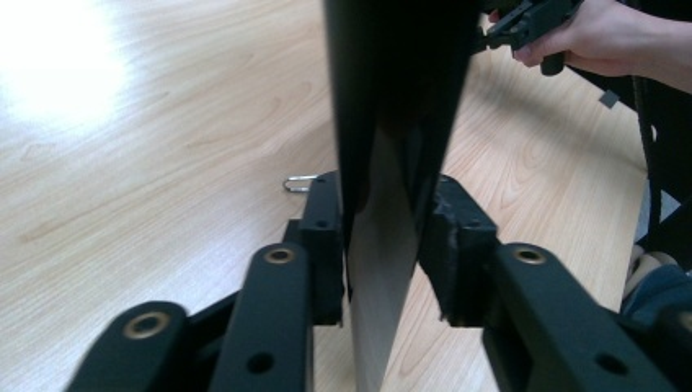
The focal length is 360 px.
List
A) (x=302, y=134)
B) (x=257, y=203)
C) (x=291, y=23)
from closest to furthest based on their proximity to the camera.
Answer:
(x=257, y=203)
(x=302, y=134)
(x=291, y=23)

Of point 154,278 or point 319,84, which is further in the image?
point 319,84

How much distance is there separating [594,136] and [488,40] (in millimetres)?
226

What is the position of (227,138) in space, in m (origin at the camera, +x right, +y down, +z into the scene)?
(-0.098, -0.048, 0.292)

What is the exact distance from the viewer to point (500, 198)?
34.1 cm

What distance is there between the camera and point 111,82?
0.292 m

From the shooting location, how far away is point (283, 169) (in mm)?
290

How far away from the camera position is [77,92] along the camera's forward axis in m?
0.277

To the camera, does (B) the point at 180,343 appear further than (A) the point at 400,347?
No

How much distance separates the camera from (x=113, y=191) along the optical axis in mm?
241

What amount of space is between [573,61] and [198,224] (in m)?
0.402

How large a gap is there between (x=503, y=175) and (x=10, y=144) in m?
0.407

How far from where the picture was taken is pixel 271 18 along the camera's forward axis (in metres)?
0.402

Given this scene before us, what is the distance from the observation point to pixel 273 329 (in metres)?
0.056

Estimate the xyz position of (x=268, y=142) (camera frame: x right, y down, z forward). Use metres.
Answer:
(-0.066, -0.045, 0.301)

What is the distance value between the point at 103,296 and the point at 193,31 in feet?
0.883

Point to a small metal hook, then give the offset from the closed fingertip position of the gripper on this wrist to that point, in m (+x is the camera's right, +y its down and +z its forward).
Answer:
(301, 183), offset (-0.046, -0.012, 0.176)

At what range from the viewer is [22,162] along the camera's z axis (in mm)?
235
